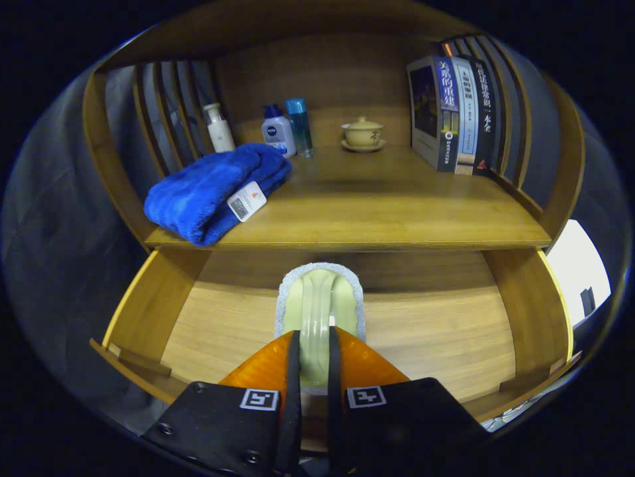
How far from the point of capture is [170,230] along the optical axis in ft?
0.83

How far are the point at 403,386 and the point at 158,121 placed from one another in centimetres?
44.8

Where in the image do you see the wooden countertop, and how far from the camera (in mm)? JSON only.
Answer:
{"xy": [388, 205], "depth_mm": 231}

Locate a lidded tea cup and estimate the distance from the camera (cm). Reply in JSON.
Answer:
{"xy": [363, 134], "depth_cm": 35.2}

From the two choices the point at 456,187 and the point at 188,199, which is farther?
the point at 456,187

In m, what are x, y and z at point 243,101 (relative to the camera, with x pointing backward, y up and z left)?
(-0.386, 0.372, 0.171)

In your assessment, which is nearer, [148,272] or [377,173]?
[148,272]

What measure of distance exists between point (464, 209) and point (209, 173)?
29.8 cm

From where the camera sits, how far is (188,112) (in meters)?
0.29

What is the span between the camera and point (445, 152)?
27.0cm

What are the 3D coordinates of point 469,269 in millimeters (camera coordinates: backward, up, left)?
(-280, -53, -244)

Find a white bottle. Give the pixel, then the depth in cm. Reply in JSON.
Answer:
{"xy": [221, 128], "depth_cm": 36.2}

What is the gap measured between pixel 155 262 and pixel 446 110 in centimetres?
49.2

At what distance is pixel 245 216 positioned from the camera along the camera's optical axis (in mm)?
241

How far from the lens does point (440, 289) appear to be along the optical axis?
0.874 feet

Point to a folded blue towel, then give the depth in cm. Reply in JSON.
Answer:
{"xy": [208, 193], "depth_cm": 19.5}

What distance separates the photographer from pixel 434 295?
261mm

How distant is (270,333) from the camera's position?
0.826 feet

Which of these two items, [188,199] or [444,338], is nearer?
[188,199]

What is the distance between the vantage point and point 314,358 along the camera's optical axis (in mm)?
118

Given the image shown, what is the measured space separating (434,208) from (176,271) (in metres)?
0.38

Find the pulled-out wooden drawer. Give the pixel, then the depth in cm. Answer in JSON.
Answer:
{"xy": [434, 330], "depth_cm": 22.3}

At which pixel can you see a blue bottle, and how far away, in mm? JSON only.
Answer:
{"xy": [299, 126], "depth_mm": 360}
